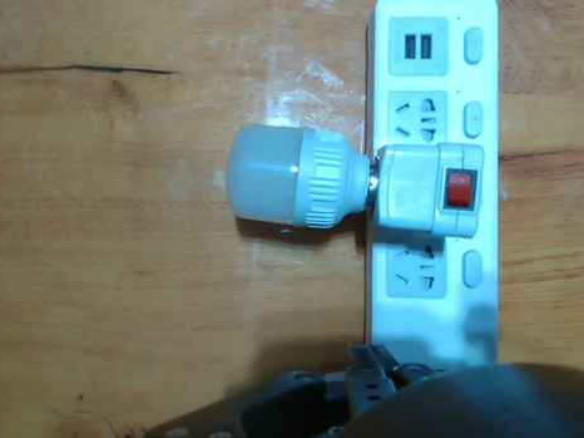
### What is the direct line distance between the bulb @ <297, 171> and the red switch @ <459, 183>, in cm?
They're about 7.3 centimeters apart.

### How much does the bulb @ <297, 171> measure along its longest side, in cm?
Probably 6.9 centimeters.

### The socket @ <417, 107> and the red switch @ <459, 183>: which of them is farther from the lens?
The socket is further.

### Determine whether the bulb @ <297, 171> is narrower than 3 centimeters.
nope

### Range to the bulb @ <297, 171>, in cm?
I'd say 26.4 centimeters.

